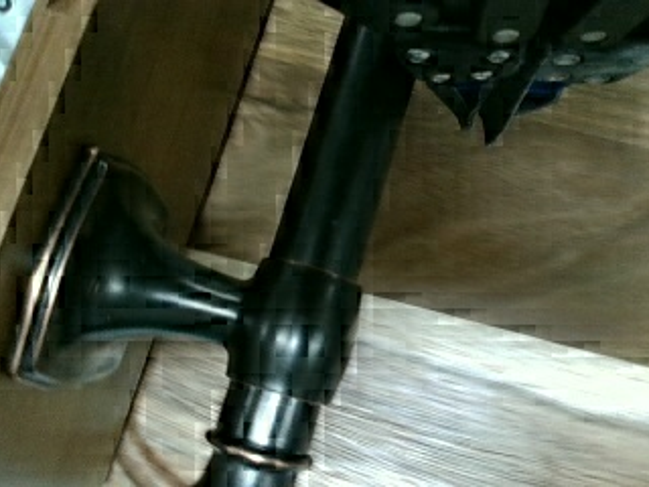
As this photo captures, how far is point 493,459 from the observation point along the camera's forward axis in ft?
0.646

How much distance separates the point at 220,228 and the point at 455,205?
80 millimetres

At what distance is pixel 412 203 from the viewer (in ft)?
0.699

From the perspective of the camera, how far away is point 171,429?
0.201 metres

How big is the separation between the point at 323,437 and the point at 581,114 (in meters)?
0.141

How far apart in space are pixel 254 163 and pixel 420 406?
98mm

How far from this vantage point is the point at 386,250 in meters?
0.210

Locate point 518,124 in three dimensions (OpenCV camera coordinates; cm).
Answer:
(6.8, -4.2, 21.6)

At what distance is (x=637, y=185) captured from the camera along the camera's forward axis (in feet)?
0.686

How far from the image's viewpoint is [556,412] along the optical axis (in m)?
0.198

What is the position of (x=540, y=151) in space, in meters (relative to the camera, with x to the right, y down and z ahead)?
(0.075, -0.032, 0.214)

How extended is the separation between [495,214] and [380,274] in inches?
1.76

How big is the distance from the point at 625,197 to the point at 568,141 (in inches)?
1.07

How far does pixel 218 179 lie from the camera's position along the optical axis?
21.5 centimetres

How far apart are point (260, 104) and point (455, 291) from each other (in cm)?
9.3

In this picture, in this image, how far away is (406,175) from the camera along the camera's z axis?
215 mm

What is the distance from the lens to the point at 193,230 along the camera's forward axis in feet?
0.700

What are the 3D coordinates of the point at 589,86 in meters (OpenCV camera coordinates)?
(0.094, -0.056, 0.217)
